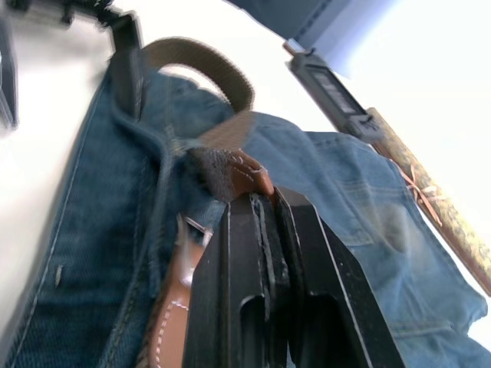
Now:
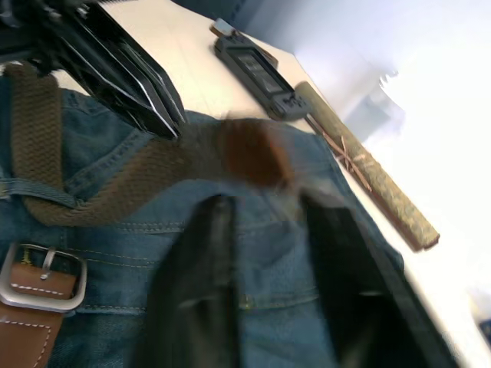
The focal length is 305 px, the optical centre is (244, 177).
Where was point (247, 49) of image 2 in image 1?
[321, 68]
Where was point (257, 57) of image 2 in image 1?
[331, 77]
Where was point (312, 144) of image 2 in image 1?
[388, 169]
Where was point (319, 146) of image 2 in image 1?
[393, 172]
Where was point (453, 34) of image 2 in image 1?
out of view
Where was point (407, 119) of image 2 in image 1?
[478, 156]
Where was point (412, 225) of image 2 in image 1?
[487, 267]
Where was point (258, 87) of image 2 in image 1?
[334, 106]
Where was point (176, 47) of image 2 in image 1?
[260, 57]
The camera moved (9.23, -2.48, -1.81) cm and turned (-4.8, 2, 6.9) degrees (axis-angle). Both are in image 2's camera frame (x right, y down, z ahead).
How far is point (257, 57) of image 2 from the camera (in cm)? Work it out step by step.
Match in image 1: (331, 77)
Lens distortion: small
Corrected for the turn = (331, 77) rotated by (4.8, -2, -6.9) degrees = (308, 39)
Disparity in x = 308 - 257 = 51 px
Pixels from centre = 308 - 244 = 64 px
Depth = (focal length * move right - pixels from centre * move ahead) / disparity = (305 * 9.23 - 64 * (-1.81)) / 51 = (2815.15 - (-115.84)) / 51 = 2930.99 / 51 = 57.5 cm
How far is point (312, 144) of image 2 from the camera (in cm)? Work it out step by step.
Match in image 1: (388, 169)
Lens distortion: small
Corrected for the turn = (388, 169) rotated by (4.8, -2, -6.9) degrees = (373, 127)
Disparity in x = 373 - 312 = 61 px
Pixels from centre = 373 - 244 = 129 px
Depth = (focal length * move right - pixels from centre * move ahead) / disparity = (305 * 9.23 - 129 * (-1.81)) / 61 = (2815.15 - (-233.49)) / 61 = 3048.64 / 61 = 50.0 cm
